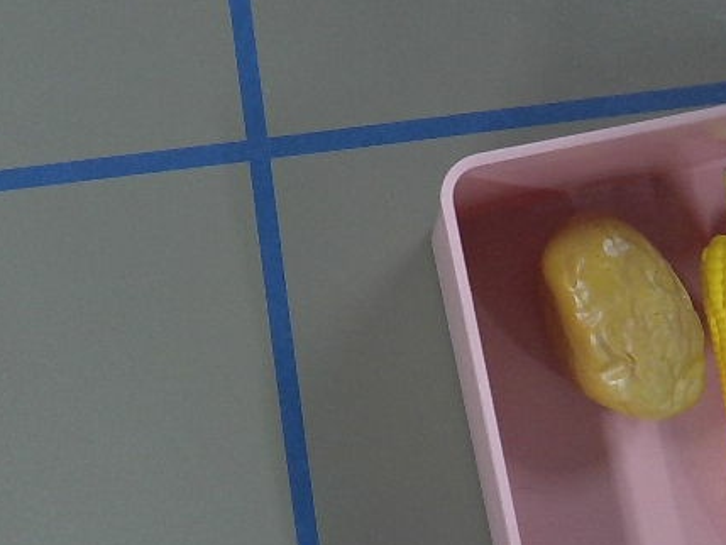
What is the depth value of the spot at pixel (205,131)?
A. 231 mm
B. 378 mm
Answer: B
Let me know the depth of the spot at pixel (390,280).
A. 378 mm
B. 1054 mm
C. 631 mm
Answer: A
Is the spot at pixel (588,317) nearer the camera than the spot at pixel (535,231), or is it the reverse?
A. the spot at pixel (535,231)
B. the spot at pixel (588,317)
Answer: B
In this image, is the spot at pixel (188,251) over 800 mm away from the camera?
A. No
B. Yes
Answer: A
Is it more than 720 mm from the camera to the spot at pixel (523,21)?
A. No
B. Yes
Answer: A
